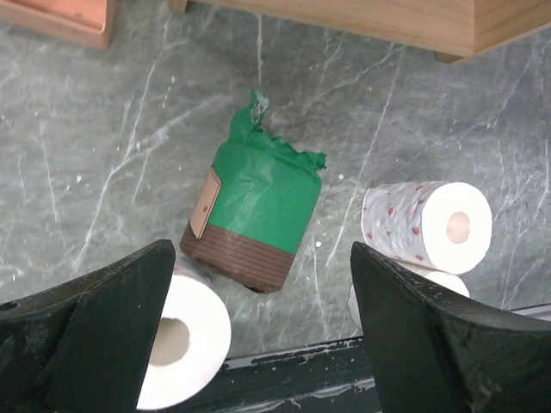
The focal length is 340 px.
Input: Which way do you tap the bare white roll at <427, 224>, right or left in this view, to close the gap between it and the plain white roll at <190, 350>?
1) left
2) right
Output: 1) left
Input: Interpolating halfway from the bare white roll at <427, 224> toward the plain white roll at <190, 350>, is the new point to the right or left of where you started?
1) right
2) left
Output: 2) left
